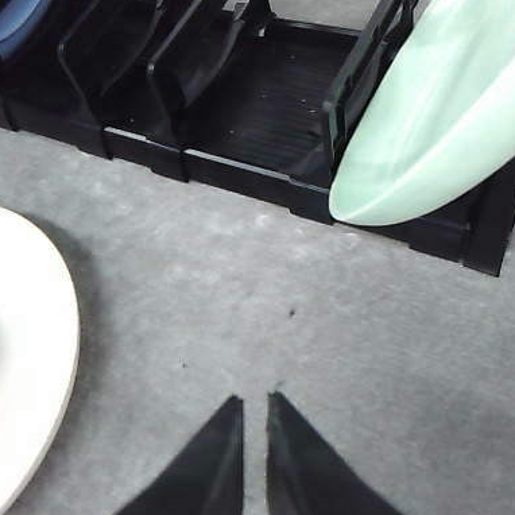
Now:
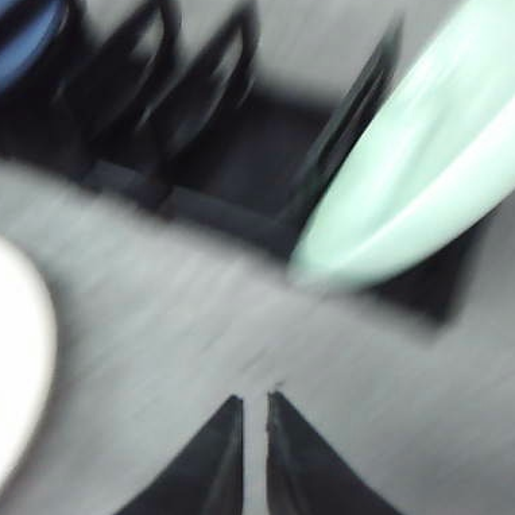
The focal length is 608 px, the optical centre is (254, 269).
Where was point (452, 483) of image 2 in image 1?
[506, 435]
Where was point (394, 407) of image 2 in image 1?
[439, 358]
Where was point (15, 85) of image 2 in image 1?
[17, 50]
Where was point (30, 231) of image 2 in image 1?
[48, 198]
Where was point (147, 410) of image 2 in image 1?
[179, 375]
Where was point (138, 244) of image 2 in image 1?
[158, 204]
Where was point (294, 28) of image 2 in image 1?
out of view
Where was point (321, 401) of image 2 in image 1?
[360, 355]
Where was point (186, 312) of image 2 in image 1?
[213, 271]
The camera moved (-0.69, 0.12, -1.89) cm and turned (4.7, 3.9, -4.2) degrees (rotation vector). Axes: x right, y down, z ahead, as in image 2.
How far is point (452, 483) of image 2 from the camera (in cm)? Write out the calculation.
Match in image 1: (506, 435)
Lens distortion: small
Corrected for the turn = (506, 435) rotated by (-4.7, -3.9, 4.2) degrees = (450, 502)
Shift in y = 502 - 483 = 19 px
Pixels from centre = 502 - 269 = 233 px
Depth = (focal length * move down - pixels from centre * move ahead) / shift = (608 * 0.12 - 233 * (-1.89)) / 19 = (72.96 - (-440.37)) / 19 = 513.33 / 19 = 27.0 cm
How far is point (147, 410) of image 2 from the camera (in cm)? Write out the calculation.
Match in image 1: (179, 375)
Lens distortion: small
Corrected for the turn = (179, 375) rotated by (-4.7, -3.9, 4.2) degrees = (125, 421)
Shift in x = 125 - 147 = -22 px
Pixels from centre = 125 - 254 = -129 px
Depth = (focal length * move right - pixels from centre * move ahead) / shift = (608 * (-0.69) - (-129) * (-1.89)) / (-22) = (-419.52 - 243.81) / (-22) = -663.33 / (-22) = 30.2 cm
